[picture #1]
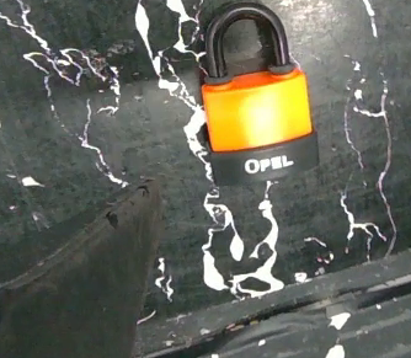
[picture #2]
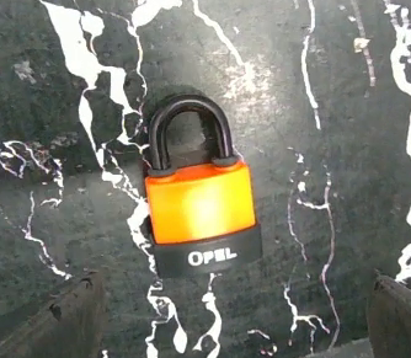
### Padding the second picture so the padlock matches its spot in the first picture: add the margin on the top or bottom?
Bottom

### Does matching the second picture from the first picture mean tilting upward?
Yes

